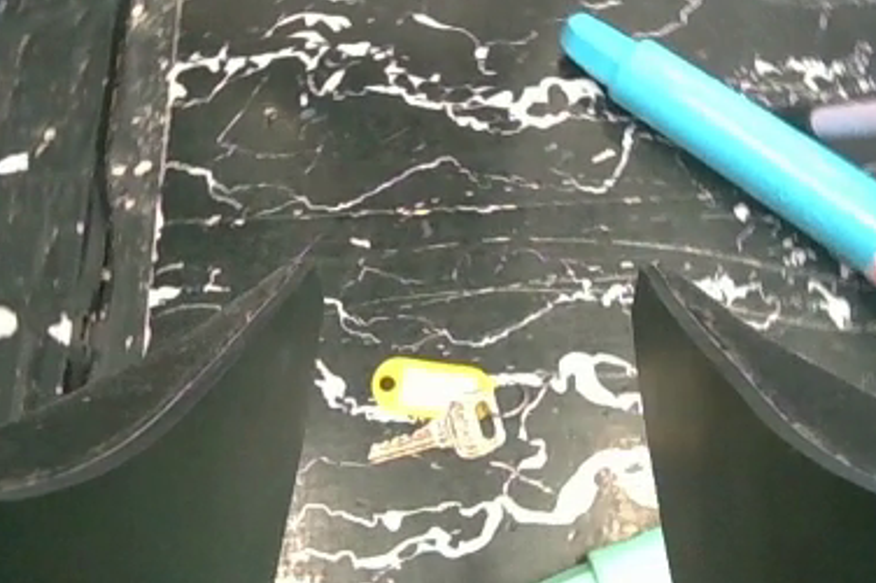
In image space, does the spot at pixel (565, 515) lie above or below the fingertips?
below
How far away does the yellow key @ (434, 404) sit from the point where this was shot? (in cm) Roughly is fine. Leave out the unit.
36
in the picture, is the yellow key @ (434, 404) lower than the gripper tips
yes
